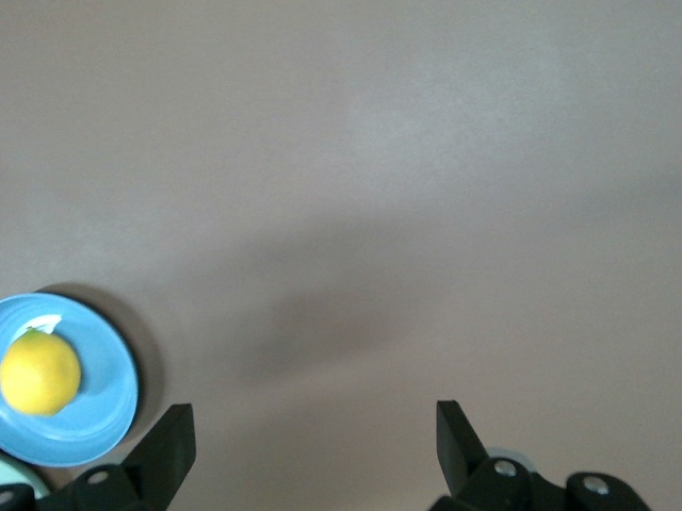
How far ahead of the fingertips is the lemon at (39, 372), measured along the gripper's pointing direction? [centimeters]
23.5 centimeters

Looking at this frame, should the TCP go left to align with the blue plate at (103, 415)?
yes

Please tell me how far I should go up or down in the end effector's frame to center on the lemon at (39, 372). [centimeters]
8.1 centimeters down

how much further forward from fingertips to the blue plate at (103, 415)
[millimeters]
283 millimeters

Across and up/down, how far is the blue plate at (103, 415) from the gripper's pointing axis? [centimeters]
25.6 centimeters to the left; 15.2 centimeters down

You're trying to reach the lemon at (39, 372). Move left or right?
left

